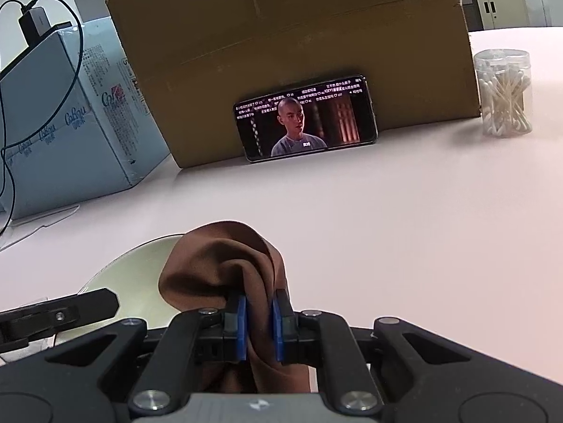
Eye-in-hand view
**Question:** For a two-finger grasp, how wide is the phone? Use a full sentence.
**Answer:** Measured across, the phone comes to 8.0 cm.

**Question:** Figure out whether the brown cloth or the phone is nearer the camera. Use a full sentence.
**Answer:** In this photo, of the phone and the brown cloth, the one closer to the camera is the brown cloth.

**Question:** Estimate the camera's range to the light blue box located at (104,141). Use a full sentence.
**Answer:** The camera is separated from the light blue box located at (104,141) by 53.9 cm.

